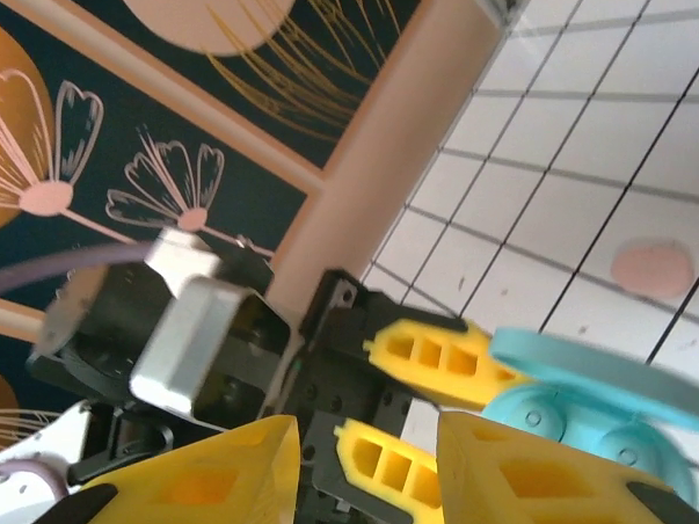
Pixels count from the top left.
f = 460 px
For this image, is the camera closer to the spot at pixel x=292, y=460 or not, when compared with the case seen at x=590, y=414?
yes
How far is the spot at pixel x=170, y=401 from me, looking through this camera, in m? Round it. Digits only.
0.13
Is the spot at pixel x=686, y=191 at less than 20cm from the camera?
no
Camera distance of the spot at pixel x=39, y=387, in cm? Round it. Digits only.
59
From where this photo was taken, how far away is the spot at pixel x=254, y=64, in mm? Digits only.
623
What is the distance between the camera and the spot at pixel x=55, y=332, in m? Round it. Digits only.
0.21
